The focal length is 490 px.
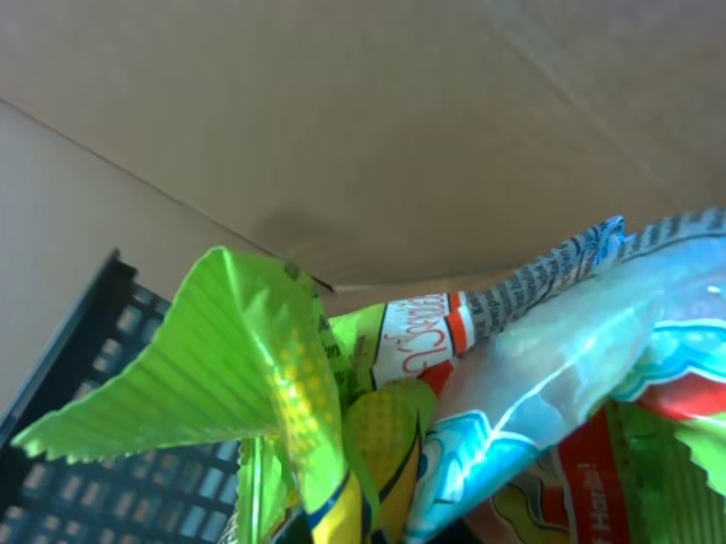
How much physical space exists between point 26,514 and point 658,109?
0.541 meters

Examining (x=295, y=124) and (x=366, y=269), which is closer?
(x=295, y=124)

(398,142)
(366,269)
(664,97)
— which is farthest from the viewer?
(366,269)

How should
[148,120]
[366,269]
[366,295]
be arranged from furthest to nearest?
[366,295]
[366,269]
[148,120]

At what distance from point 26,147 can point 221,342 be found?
0.636m

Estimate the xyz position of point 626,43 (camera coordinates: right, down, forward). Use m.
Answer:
(0.108, -0.093, 0.195)

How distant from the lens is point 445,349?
7.8 centimetres

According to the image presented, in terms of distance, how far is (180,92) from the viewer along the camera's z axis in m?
0.386

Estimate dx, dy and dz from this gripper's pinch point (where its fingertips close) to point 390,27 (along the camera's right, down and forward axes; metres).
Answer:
(0.011, -0.155, 0.145)

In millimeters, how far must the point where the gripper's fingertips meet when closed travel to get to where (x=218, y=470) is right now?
440

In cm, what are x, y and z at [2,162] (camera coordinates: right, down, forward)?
(-40.3, -12.3, 55.4)

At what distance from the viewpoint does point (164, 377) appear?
6.8 cm

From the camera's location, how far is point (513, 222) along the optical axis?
0.357 m

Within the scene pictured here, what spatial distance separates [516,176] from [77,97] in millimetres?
411

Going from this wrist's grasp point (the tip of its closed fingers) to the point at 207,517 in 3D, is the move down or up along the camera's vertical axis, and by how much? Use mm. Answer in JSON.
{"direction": "down", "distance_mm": 201}

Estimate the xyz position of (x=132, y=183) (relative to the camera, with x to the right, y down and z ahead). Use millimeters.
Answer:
(-292, -112, 627)

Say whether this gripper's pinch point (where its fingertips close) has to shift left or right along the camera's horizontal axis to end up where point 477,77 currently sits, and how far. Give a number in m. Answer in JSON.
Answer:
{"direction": "right", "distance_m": 0.056}

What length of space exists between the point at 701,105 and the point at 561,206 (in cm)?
11.3

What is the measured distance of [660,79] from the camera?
0.666ft

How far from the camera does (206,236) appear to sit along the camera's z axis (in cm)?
66.6

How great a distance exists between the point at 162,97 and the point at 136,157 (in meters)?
0.172

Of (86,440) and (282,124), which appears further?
(282,124)

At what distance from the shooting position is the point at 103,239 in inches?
23.91

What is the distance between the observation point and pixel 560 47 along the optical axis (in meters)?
0.210

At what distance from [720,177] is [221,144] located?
373 mm

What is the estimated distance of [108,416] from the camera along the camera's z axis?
0.066m
